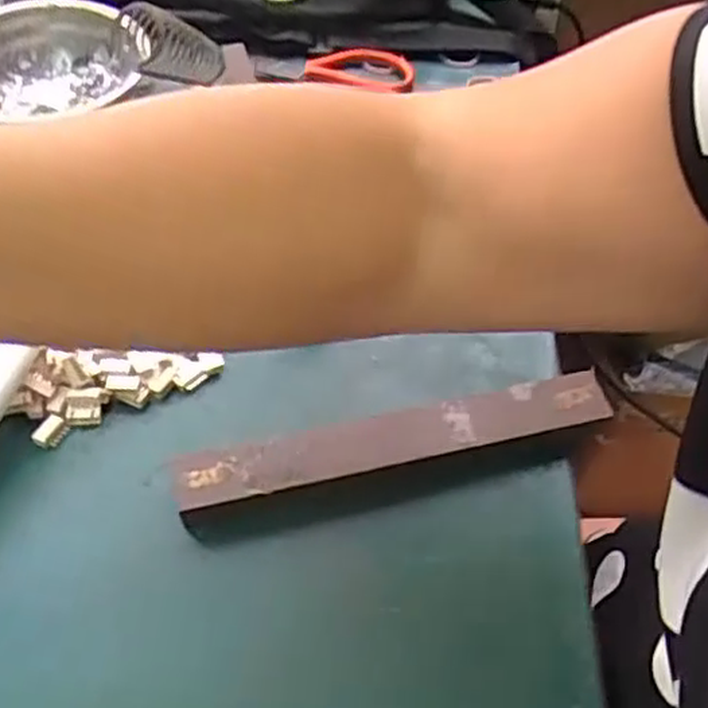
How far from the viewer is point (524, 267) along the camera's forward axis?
269 mm

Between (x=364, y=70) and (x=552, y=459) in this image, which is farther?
(x=364, y=70)

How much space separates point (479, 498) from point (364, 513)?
5.5cm

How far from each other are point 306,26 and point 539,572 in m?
0.406

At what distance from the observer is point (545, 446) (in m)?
0.385

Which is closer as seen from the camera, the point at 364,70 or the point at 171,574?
the point at 171,574

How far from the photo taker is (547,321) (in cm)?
29.3

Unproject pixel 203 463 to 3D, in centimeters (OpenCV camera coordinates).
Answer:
(-6.8, 5.1, 37.3)

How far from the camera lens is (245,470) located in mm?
371

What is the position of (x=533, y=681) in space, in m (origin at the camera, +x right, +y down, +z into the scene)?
(0.075, 0.136, 0.324)

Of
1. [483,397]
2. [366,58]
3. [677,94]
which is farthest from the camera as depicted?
[366,58]

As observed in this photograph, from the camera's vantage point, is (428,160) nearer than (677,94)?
No

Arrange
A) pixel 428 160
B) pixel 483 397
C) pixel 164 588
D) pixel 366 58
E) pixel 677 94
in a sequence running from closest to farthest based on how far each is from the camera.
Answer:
pixel 677 94
pixel 428 160
pixel 164 588
pixel 483 397
pixel 366 58

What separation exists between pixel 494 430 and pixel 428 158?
15.7 centimetres

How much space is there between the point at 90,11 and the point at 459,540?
1.370 feet

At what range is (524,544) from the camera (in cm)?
36.3

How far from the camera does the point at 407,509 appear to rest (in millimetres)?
373

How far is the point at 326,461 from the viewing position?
37.2cm

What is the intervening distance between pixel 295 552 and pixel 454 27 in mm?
394

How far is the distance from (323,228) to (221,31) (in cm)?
35.8

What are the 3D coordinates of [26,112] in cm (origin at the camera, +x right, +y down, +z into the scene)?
(-20.1, -14.7, 53.2)

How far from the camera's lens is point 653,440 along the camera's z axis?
14.93 inches

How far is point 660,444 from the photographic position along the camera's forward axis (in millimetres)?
378
